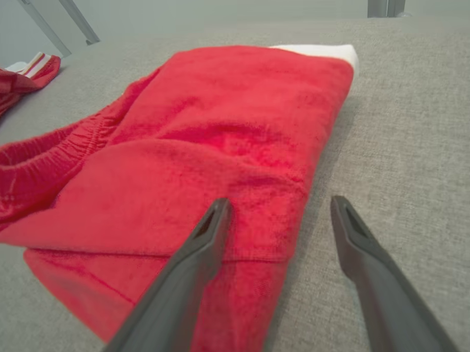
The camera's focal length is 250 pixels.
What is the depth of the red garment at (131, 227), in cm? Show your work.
Physical size: about 15.1 cm
Edge pixels: (96, 333), (191, 50)
Apparent size = sqrt((191 - 96)^2 + (333 - 50)^2) = 299 px
Depth = focal length * physical size / apparent size = 250 * 15.1 / 299 = 12.6 cm
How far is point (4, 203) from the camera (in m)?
0.112
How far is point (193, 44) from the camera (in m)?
0.312
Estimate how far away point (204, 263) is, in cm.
8.2
